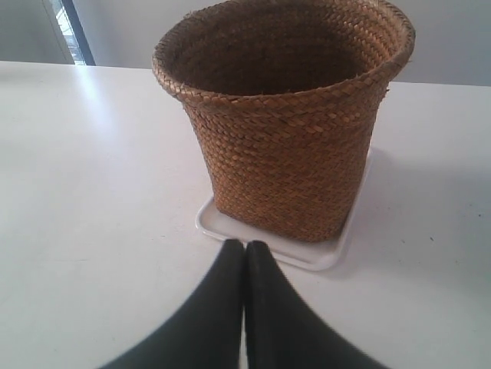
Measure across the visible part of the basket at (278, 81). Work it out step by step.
Real span ≈ 23.5 cm
Edge pixels: (156, 49), (371, 133)
Span in pixels = √((371 - 156)² + (133 - 49)²) = 231 px
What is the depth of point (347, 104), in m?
0.32
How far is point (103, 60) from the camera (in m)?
1.57
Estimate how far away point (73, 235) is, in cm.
52.5
